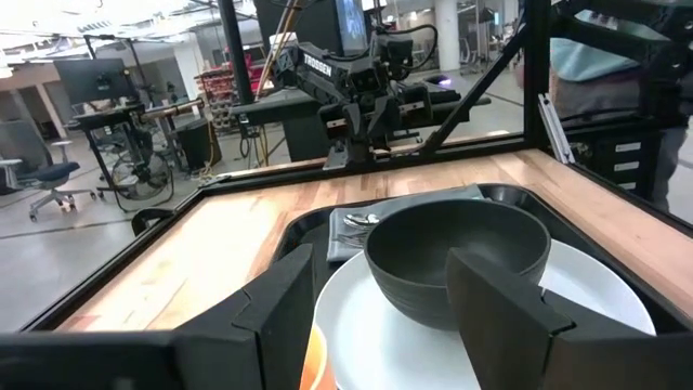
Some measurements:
The distance from the gripper fingertips to the grey napkin near (340, 250) is what? Reply in plain English. The grey napkin near (340, 250) is 32.5cm away.
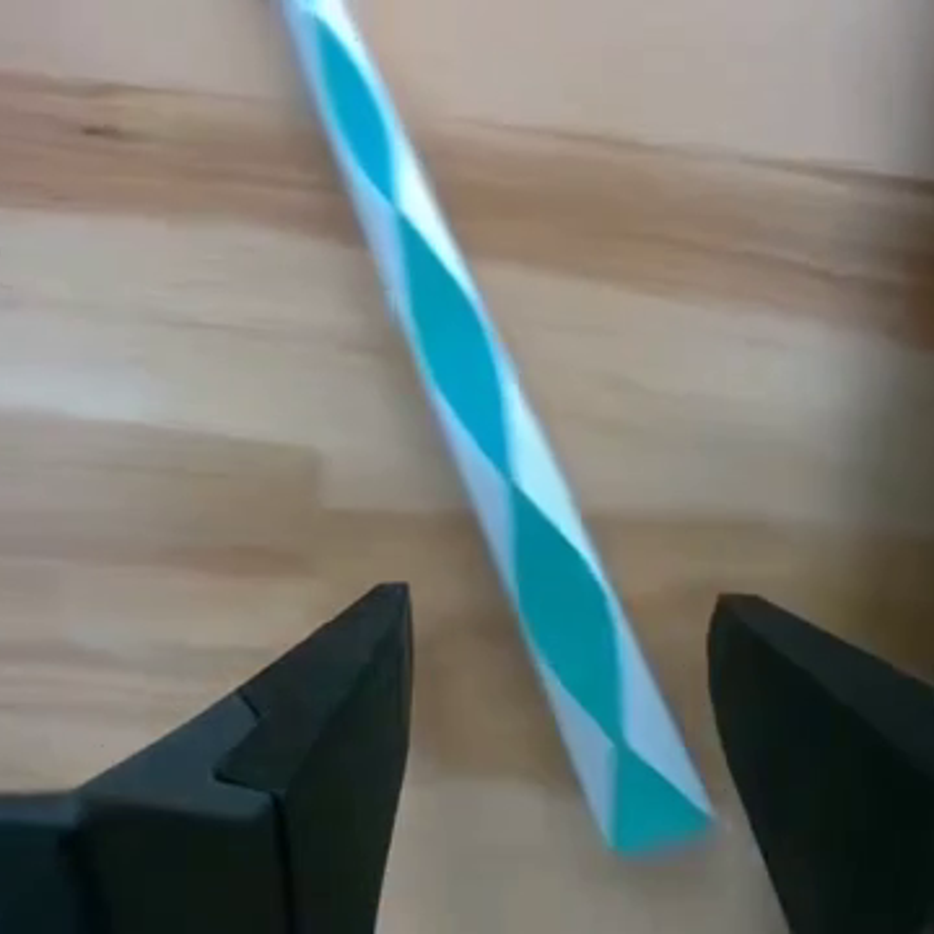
The distance from the gripper fingertips to the teal-patterned straw is what? Reply in plain English. The teal-patterned straw is 2.0cm away.
